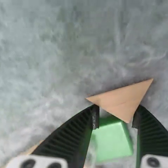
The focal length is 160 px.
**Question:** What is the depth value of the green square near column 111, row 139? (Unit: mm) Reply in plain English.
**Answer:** Relative to the camera, the green square near column 111, row 139 sits at a depth of 129 mm.

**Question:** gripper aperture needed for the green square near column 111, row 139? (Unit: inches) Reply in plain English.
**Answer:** Edge to edge, the green square near column 111, row 139 spans 1.2 in.

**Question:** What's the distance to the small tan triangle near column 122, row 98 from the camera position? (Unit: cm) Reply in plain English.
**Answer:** Relative to the camera, the small tan triangle near column 122, row 98 sits at a depth of 11.0 cm.

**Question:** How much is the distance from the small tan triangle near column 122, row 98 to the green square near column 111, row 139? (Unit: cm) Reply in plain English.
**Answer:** The distance of the small tan triangle near column 122, row 98 from the green square near column 111, row 139 is about 4.1 cm.

